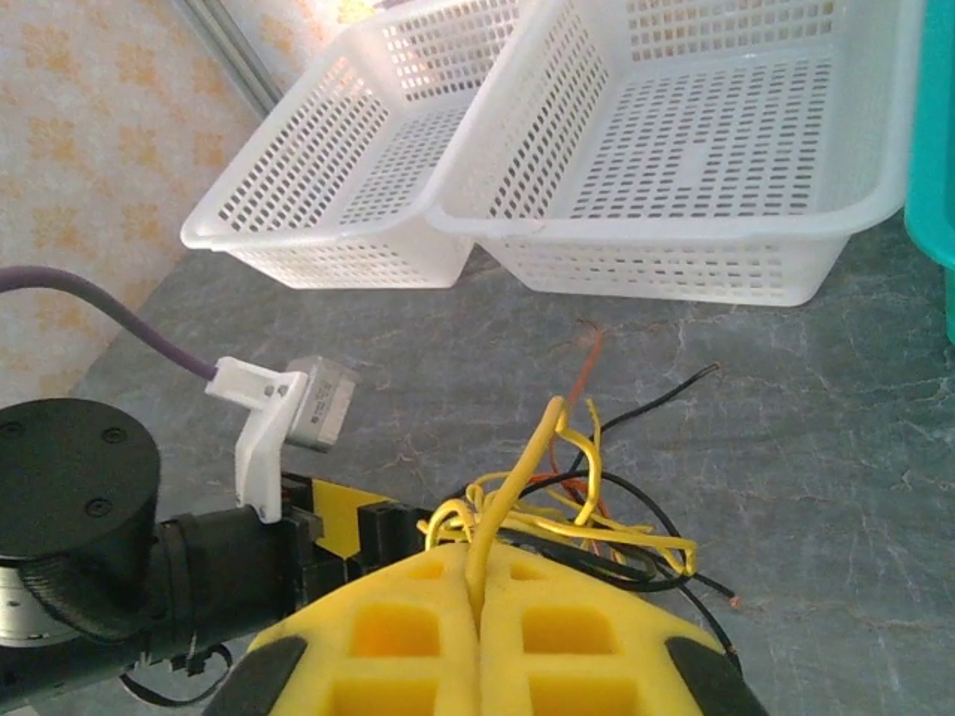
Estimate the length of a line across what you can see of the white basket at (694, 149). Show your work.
True span: about 25.6 cm
Opposite edges: (446, 152), (906, 152)
Span in the image = 906 - 446 = 460 px
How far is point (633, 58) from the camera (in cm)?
54.8
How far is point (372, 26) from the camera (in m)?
0.632
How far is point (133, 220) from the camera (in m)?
0.722
